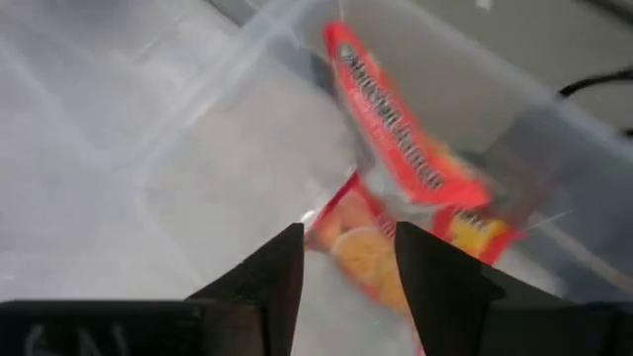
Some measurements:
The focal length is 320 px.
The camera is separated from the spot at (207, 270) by 315 mm.
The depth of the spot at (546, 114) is 298 mm.
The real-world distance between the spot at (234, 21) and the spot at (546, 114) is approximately 353 mm.
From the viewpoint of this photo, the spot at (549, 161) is 286 mm away.
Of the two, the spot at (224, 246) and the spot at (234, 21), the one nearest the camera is the spot at (224, 246).
